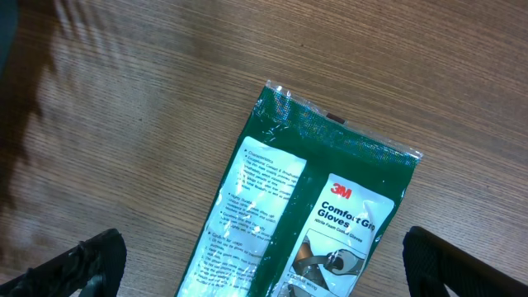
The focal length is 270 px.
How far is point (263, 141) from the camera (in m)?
0.209
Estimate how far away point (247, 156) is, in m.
0.206
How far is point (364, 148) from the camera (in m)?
0.215
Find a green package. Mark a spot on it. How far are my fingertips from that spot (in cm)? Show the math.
Where the fingertips would meet: pixel (262, 244), depth ≈ 9.5 cm
Green package: pixel (316, 178), depth ≈ 20.9 cm
Ahead = object depth − fingertip depth = 20.9 − 9.5 = 11.4 cm
Right of the fingertips ≈ 4.1 cm
Down from the fingertips ≈ -1.1 cm
Distance = √(ahead² + right² + down²) = √(11.4² + 4.1² + (-1.1)²) = 12.2 cm
